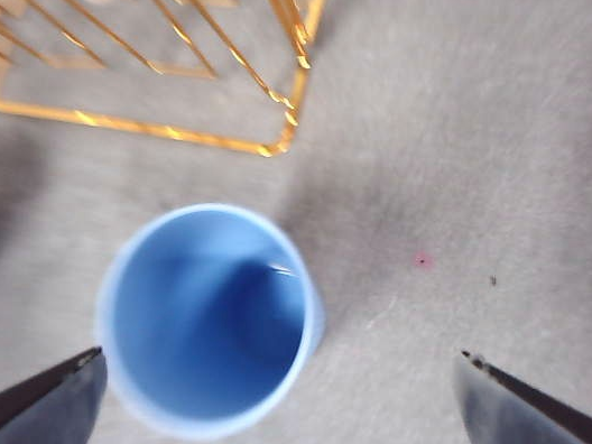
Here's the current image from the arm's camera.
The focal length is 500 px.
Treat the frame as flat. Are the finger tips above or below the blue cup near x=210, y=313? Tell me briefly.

In the frame, the finger tips are below the blue cup near x=210, y=313.

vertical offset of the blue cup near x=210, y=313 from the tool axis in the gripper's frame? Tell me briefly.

Go 5.0 centimetres down.

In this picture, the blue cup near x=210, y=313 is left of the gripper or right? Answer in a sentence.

To reach the blue cup near x=210, y=313, the hand has to go left.

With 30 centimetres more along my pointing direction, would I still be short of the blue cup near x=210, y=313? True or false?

False

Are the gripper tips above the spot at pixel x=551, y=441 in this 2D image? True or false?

True.

